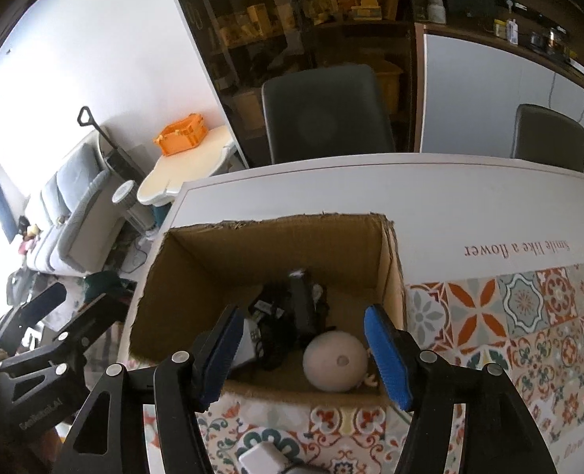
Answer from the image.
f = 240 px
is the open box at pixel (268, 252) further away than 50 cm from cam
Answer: no
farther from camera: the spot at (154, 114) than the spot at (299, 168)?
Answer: yes
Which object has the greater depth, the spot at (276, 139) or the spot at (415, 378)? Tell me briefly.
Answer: The spot at (276, 139), I'd say.
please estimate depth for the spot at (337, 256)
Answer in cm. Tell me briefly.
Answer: Somewhere near 24.9 cm.
